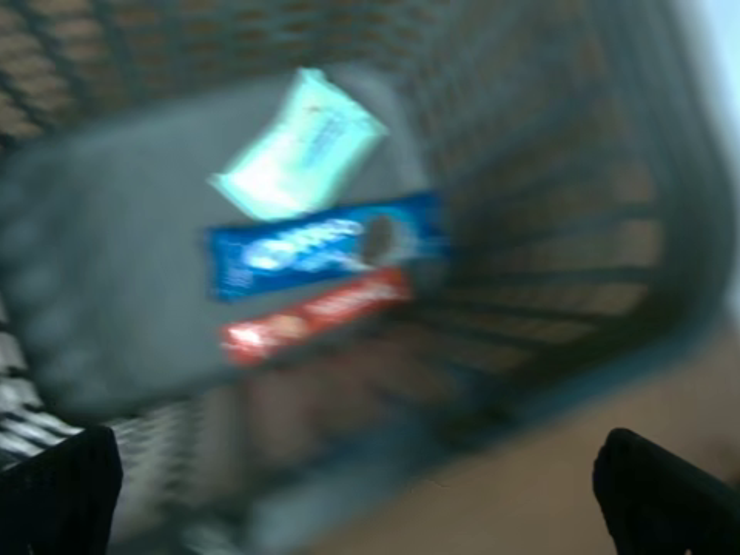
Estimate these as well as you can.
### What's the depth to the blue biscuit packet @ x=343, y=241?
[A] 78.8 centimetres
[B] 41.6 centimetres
B

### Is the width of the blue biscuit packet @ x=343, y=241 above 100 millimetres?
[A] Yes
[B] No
B

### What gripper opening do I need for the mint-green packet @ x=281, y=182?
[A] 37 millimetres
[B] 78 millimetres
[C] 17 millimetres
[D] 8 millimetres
B

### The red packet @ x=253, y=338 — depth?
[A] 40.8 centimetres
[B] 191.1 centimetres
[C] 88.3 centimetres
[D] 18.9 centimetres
A

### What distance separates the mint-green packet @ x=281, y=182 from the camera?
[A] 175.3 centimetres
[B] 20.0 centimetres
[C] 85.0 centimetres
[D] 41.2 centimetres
D

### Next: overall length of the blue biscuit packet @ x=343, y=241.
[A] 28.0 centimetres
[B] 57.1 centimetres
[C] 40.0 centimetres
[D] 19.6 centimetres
D

